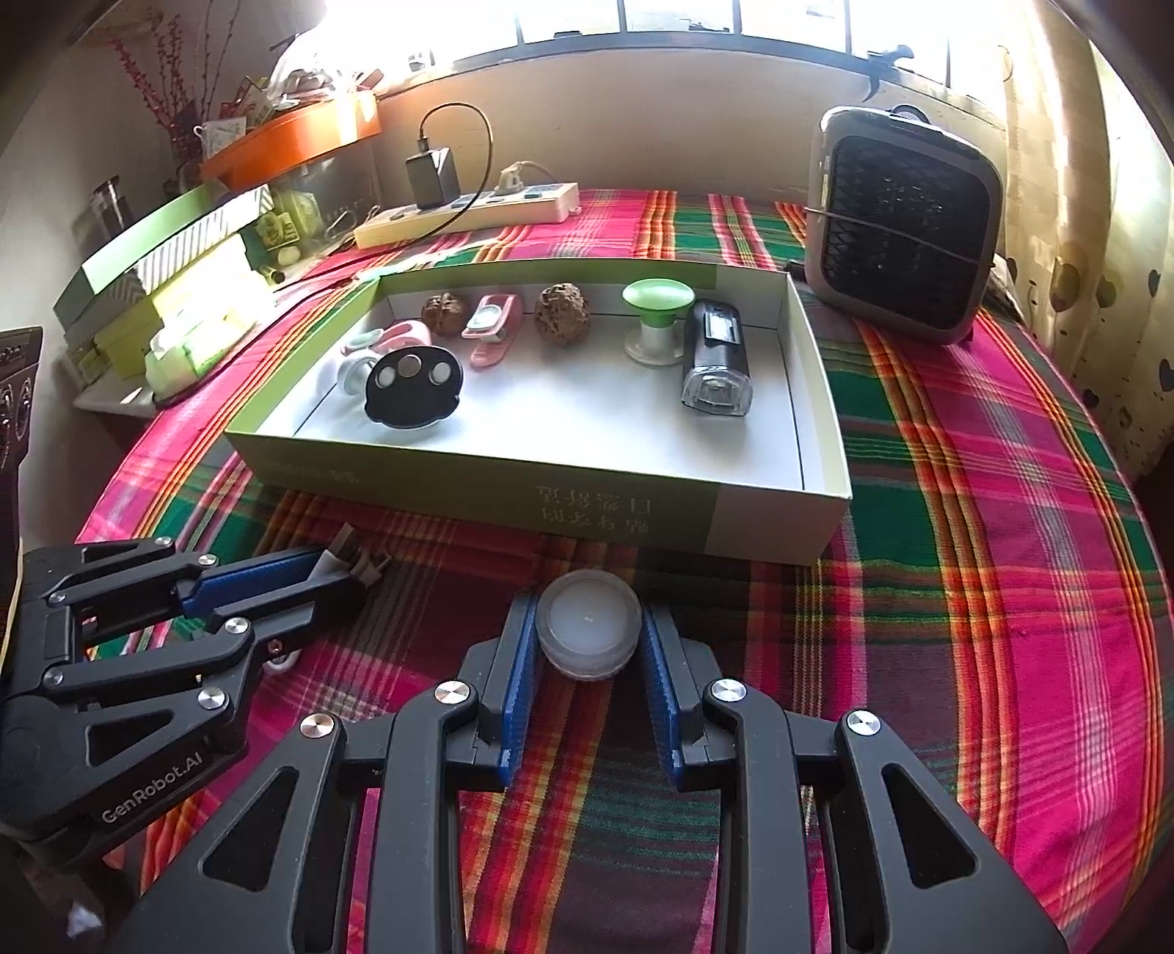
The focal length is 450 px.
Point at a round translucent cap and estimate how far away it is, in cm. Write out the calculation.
Pixel: (588, 632)
Edges: (588, 569), (588, 681)
Apparent span = 681 - 569 = 112 px
Actual span ≈ 2.9 cm
Distance from the camera = focal length × actual span / apparent span = 450 × 2.9 / 112 = 11.7 cm
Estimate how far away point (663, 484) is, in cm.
11.5
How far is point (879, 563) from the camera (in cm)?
12.8
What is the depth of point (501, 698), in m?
0.077
